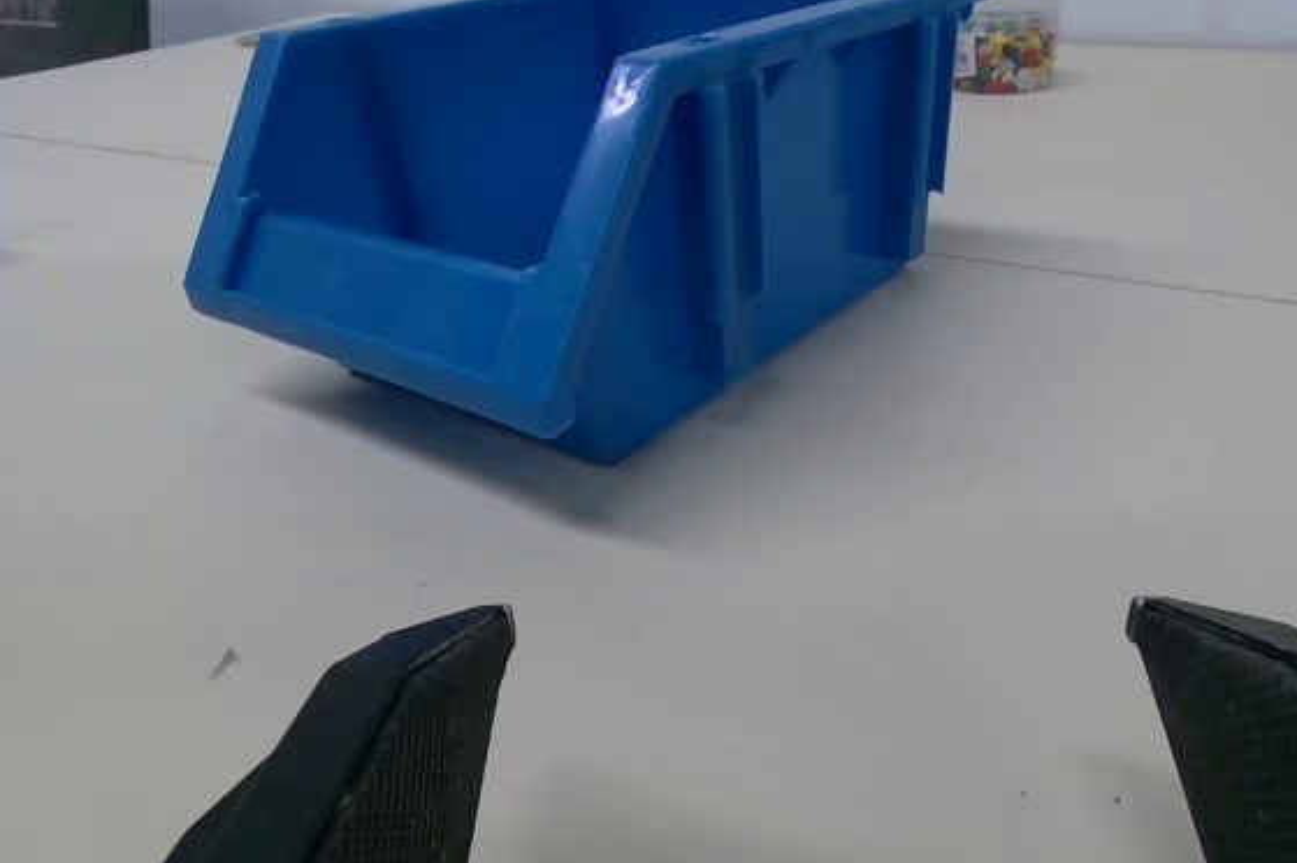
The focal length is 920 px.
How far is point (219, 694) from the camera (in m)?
0.150
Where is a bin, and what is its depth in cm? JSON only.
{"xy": [578, 249], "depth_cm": 16.0}
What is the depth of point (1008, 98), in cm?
47.5
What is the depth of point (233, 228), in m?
0.208
